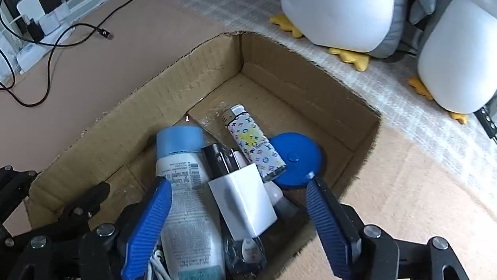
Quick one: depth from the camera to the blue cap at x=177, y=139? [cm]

around 20.6cm

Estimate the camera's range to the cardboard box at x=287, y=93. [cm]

around 24.9cm

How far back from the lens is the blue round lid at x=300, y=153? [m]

around 0.204m

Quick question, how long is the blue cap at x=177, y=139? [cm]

around 4.2cm

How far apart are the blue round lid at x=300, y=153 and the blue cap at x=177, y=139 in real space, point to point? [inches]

around 4.1in

